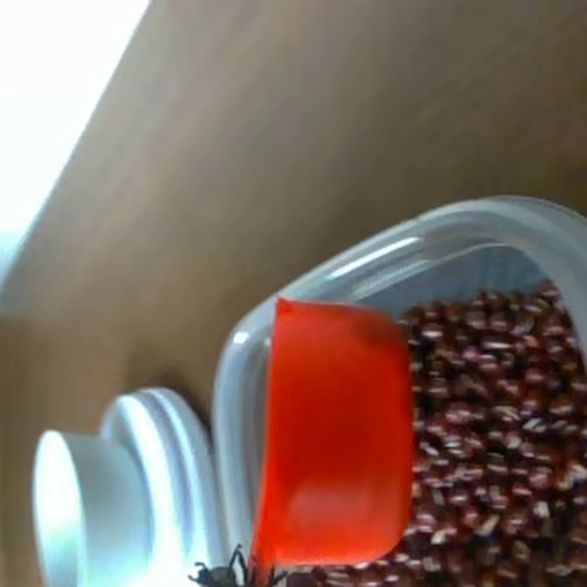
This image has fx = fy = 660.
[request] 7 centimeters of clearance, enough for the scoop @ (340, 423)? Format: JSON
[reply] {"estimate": true}
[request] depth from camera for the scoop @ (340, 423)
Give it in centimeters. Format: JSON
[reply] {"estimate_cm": 12.2}
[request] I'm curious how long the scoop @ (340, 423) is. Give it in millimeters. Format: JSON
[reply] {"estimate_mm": 50}
